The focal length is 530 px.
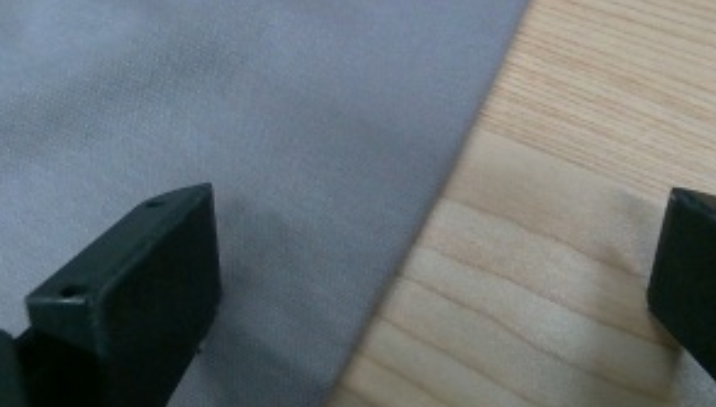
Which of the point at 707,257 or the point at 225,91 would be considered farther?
the point at 225,91

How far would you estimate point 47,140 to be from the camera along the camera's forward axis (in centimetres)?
12.7

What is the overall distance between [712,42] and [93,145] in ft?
0.498

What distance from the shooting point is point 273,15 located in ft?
0.452

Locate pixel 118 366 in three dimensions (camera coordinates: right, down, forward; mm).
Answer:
(-29, 20, 66)

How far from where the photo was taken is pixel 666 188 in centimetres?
11.0

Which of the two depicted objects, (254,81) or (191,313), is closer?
(191,313)

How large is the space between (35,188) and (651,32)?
152 millimetres

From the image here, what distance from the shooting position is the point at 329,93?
12.6 cm

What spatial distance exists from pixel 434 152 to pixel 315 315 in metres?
0.044

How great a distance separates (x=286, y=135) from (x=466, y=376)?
64 millimetres

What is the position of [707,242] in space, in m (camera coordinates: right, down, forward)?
(0.050, 0.006, 0.074)

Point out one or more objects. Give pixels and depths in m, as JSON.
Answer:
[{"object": "cloth", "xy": [169, 47], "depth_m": 0.135}]

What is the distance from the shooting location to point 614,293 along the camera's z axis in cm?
10.1

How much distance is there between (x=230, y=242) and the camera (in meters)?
0.111

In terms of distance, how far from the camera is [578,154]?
0.115 meters

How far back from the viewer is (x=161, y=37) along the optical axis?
13.7 centimetres
